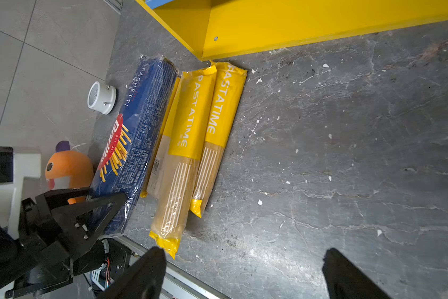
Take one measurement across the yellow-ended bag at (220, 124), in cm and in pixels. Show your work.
Physical size ≈ 24.4 cm
Edges: (206, 204), (232, 65)
Size in pixels = √((232 − 206)² + (204 − 65)²) = 141 px
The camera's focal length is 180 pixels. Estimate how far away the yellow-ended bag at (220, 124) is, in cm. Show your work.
Distance = focal length × physical size / size in pixels = 180 × 24.4 / 141 = 31.1 cm
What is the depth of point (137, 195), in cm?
28.9
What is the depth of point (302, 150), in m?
0.273
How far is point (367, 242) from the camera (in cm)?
22.1
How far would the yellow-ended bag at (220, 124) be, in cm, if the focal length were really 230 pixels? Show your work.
Distance = focal length × physical size / size in pixels = 230 × 24.4 / 141 = 39.8 cm
